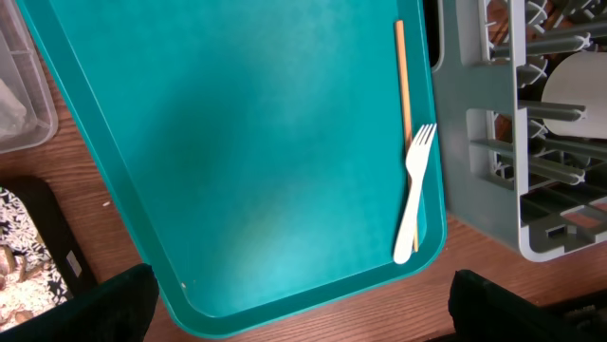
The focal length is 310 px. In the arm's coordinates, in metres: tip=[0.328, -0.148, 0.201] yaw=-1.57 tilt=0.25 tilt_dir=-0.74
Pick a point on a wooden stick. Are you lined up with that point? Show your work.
Wooden stick: at (405, 100)
Where the gripper would land: (265, 149)
Error right in the picture ≈ 0.133 m
Error up in the picture ≈ 0.046 m
Picture right, in the arm's axes = (cos(yaw), sin(yaw)) = (cos(-1.57), sin(-1.57)) = (0.001, -1.000)
Picture up, in the arm's axes = (-sin(yaw), cos(yaw)) = (1.000, 0.001)
Move = error right × picture right + error up × picture up = 0.133 × (0.001, -1.000) + 0.046 × (1.000, 0.001) = (0.046, -0.133) m
Goal = tip + move = (0.328, -0.148) + (0.046, -0.133) = (0.374, -0.281) m
Distance to move = √(0.046² + (-0.133)²) = 0.141 m
Lined up (within 0.02 m)? 0.141 ≥ 0.02, so no
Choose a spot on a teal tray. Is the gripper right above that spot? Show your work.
Teal tray: at (232, 98)
Where the gripper would land: (265, 149)
Error right in the picture ≈ -0.028 m
Error up in the picture ≈ 0.046 m
Picture right, in the arm's axes = (cos(yaw), sin(yaw)) = (cos(-1.57), sin(-1.57)) = (0.001, -1.000)
Picture up, in the arm's axes = (-sin(yaw), cos(yaw)) = (1.000, 0.001)
Move = error right × picture right + error up × picture up = -0.028 × (0.001, -1.000) + 0.046 × (1.000, 0.001) = (0.046, 0.028) m
Goal = tip + move = (0.328, -0.148) + (0.046, 0.028) = (0.374, -0.120) m
Distance to move = √(0.046² + 0.028²) = 0.054 m
Lined up (within 0.02 m)? 0.054 ≥ 0.02, so no
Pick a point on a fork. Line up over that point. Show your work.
Fork: at (418, 153)
Where the gripper would land: (265, 149)
Error right in the picture ≈ 0.147 m
Error up in the picture ≈ -0.004 m
Picture right, in the arm's axes = (cos(yaw), sin(yaw)) = (cos(-1.57), sin(-1.57)) = (0.001, -1.000)
Picture up, in the arm's axes = (-sin(yaw), cos(yaw)) = (1.000, 0.001)
Move = error right × picture right + error up × picture up = 0.147 × (0.001, -1.000) + (-0.004) × (1.000, 0.001) = (-0.004, -0.147) m
Goal = tip + move = (0.328, -0.148) + (-0.004, -0.147) = (0.324, -0.295) m
Distance to move = √((-0.004)² + (-0.147)²) = 0.147 m
Lined up to begin with (within 0.02 m)? 0.147 ≥ 0.02, so no
